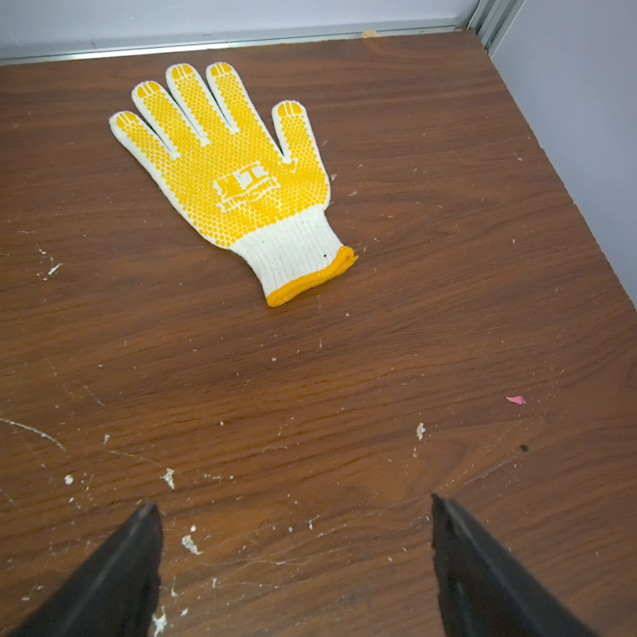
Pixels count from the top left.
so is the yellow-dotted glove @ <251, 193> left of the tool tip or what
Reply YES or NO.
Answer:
YES
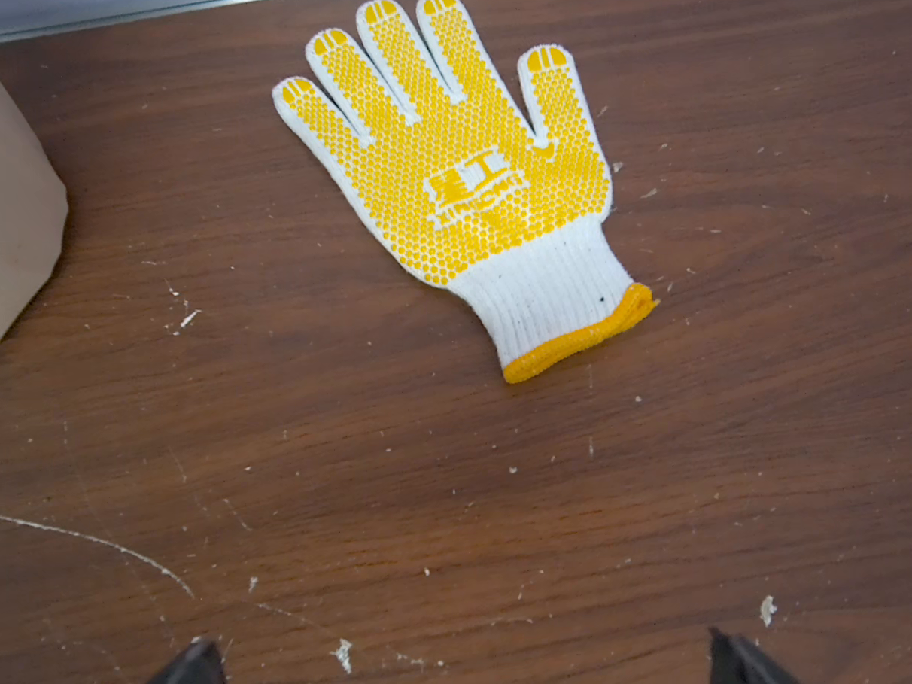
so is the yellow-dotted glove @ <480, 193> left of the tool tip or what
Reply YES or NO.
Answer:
NO
